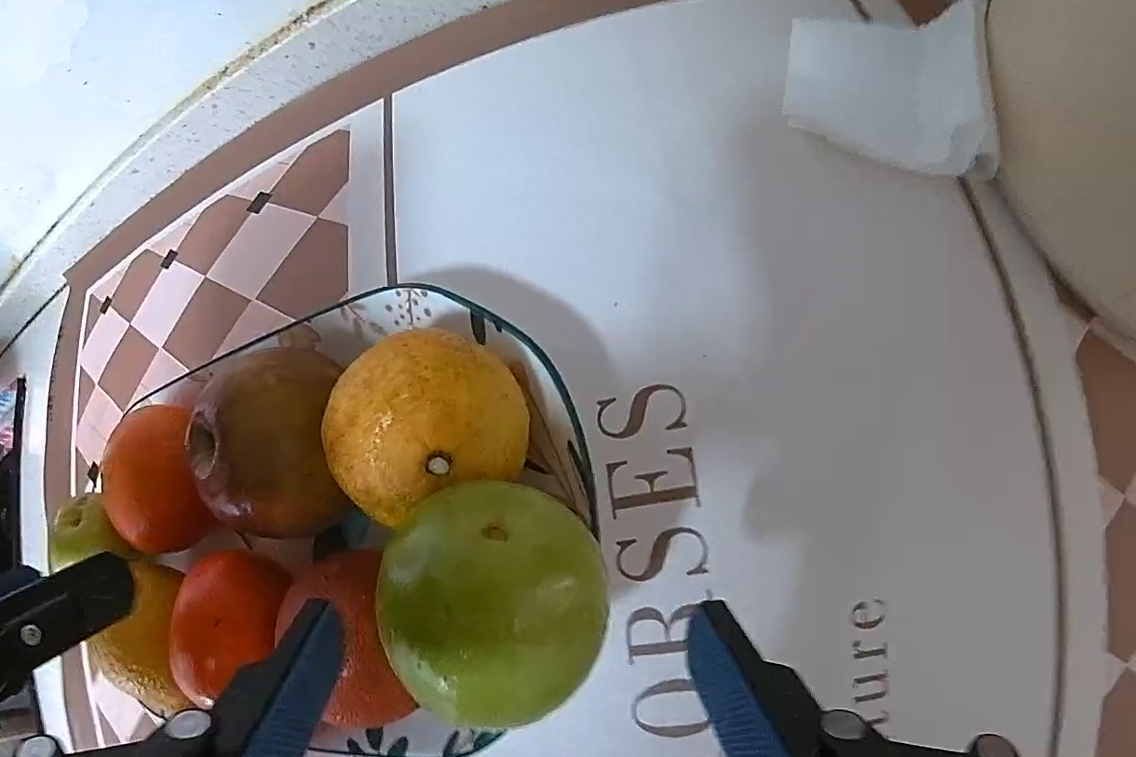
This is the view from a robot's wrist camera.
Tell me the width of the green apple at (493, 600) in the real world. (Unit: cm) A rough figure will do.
Around 5 cm
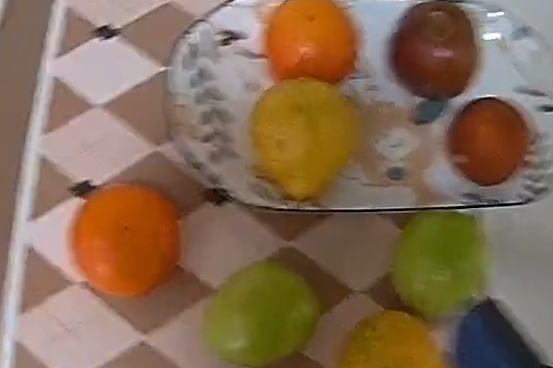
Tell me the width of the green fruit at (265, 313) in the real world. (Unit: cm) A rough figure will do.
Around 5 cm
